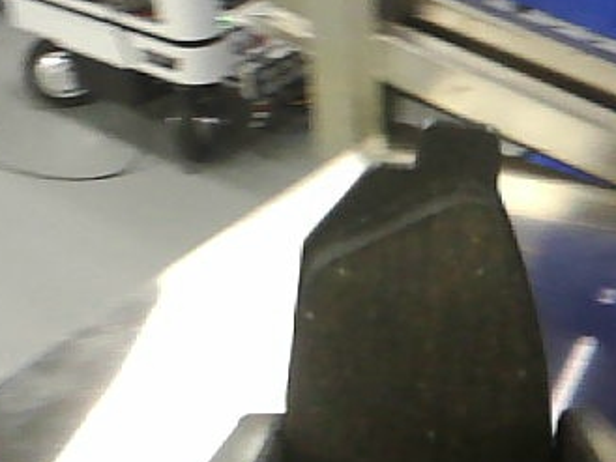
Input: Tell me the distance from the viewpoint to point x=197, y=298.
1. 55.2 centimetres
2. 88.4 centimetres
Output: 1.
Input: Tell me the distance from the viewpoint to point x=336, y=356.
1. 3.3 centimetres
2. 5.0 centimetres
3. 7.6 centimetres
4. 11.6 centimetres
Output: 4.
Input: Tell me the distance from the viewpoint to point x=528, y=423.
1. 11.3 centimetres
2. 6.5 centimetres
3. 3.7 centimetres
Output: 1.
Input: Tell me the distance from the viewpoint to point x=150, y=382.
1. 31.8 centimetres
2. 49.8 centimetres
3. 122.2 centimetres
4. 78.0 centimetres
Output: 2.
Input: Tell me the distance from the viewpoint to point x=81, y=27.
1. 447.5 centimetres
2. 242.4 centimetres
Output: 2.
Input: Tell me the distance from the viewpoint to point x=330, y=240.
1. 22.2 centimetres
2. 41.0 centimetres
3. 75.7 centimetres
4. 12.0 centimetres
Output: 4.
